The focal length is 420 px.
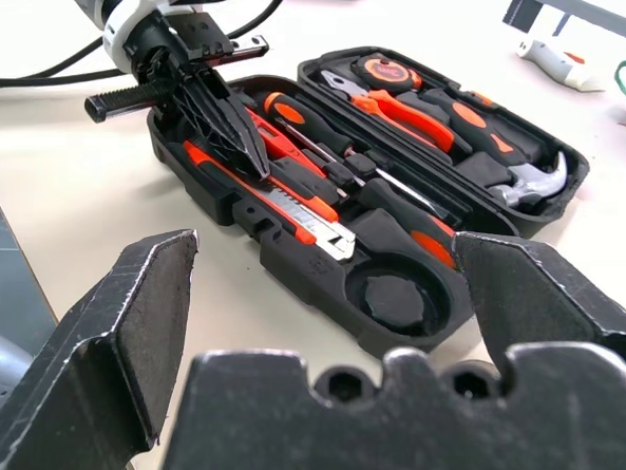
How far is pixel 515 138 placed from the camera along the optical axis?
1.187 ft

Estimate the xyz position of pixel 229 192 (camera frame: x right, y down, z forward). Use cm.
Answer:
(-4.8, -2.5, 24.3)

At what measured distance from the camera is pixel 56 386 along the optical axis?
2.03 inches

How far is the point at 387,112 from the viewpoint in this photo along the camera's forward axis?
0.358 m

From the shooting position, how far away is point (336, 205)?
27.1 centimetres

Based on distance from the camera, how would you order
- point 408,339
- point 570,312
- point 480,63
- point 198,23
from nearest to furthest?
point 570,312, point 408,339, point 198,23, point 480,63

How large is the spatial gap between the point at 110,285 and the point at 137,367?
0.044ft

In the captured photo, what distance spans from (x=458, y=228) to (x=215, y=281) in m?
0.162

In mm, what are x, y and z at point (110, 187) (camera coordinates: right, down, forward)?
(-130, -31, 264)

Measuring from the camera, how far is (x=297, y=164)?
28.1cm

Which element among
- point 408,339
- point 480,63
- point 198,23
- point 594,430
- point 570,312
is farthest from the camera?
point 480,63

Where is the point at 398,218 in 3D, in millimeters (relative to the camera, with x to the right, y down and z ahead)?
(54, -11, 264)

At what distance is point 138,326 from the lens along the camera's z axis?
63 millimetres

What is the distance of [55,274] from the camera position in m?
0.215

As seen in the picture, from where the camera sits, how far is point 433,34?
1.922ft

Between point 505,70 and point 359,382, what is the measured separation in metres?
0.595

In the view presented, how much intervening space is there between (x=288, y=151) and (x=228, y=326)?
0.133 m

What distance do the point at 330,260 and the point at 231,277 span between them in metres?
0.058

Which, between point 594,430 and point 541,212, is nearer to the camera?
point 594,430

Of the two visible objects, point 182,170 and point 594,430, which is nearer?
point 594,430

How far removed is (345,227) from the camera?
0.251 metres

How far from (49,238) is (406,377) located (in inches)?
9.47

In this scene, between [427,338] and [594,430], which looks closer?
[594,430]
